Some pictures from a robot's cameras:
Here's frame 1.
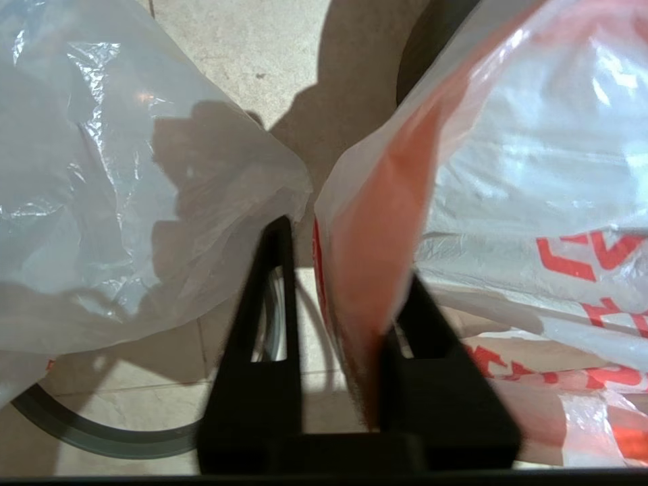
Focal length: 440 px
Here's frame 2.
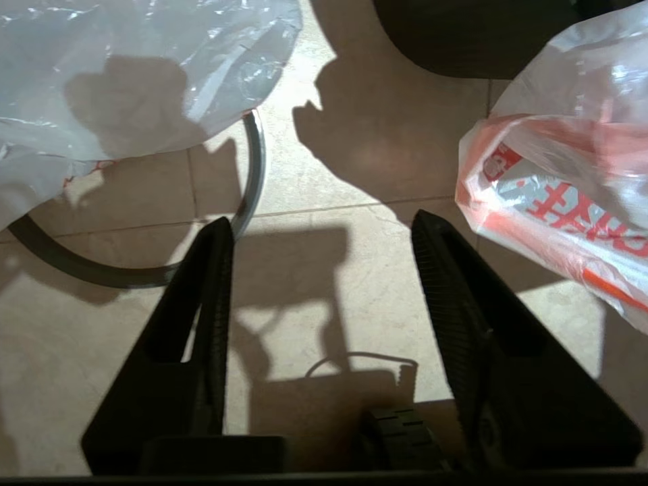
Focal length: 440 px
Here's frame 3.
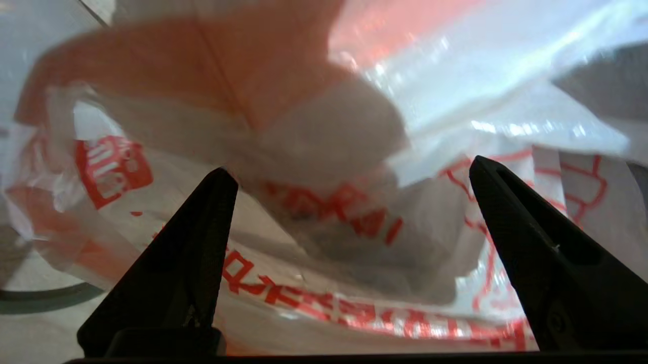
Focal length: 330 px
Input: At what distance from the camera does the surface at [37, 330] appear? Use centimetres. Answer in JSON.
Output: {"estimate_cm": 39.6}
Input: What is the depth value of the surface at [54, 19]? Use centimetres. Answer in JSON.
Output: {"estimate_cm": 24.2}
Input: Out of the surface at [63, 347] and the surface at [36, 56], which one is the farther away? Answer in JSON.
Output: {"estimate": "surface at [63, 347]"}
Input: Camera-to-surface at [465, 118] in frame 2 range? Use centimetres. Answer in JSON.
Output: {"estimate_cm": 47.1}
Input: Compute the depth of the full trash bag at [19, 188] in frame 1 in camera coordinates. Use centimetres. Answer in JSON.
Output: {"estimate_cm": 24.2}
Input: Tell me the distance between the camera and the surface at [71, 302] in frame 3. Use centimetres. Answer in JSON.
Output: {"estimate_cm": 38.8}
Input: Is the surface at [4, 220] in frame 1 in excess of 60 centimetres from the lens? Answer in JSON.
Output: {"estimate": false}
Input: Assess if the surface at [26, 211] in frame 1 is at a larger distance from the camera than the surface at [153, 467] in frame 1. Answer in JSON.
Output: {"estimate": false}
